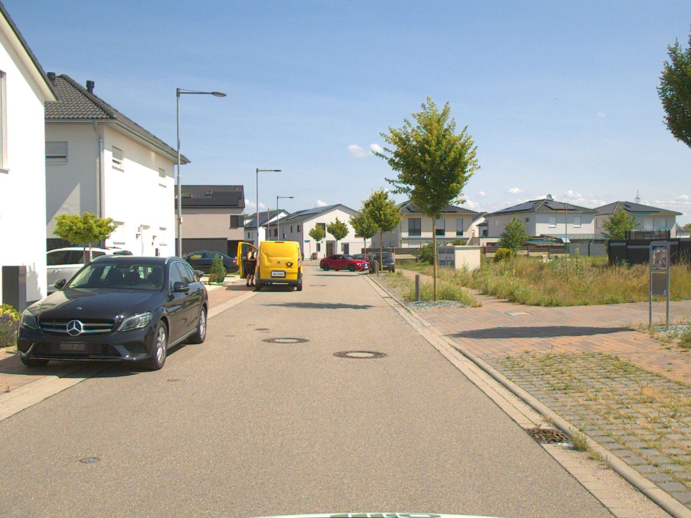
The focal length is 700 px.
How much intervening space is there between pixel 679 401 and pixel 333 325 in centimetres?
932

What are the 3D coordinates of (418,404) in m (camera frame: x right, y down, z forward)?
(0.75, 1.43, 7.20)

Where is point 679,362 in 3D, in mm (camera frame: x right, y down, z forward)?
(4420, 1308, 9215)

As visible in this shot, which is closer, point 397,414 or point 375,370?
point 397,414

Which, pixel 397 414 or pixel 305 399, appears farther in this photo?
pixel 305 399

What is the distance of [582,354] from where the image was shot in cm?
1023

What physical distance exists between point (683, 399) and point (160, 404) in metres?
5.28

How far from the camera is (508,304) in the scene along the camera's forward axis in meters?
20.0

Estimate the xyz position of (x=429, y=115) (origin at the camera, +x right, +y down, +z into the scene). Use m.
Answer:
(2.50, -4.09, 20.71)

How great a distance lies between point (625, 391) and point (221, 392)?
446 centimetres

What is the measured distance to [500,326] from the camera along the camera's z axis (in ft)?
47.7

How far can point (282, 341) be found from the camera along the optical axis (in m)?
12.4

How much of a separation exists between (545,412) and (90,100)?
23629 mm

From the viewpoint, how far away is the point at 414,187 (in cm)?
2052

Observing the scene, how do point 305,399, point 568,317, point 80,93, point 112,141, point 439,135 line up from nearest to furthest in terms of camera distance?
point 305,399 < point 568,317 < point 439,135 < point 112,141 < point 80,93

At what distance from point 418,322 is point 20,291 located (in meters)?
9.21

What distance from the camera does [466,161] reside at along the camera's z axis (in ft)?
66.2

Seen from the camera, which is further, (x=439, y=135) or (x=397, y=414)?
(x=439, y=135)

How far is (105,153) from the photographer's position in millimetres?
24831

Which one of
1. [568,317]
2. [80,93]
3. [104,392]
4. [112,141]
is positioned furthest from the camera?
[80,93]

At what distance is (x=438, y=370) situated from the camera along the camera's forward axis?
369 inches

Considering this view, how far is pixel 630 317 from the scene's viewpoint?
15.3 metres

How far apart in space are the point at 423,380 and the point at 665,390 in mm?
2724
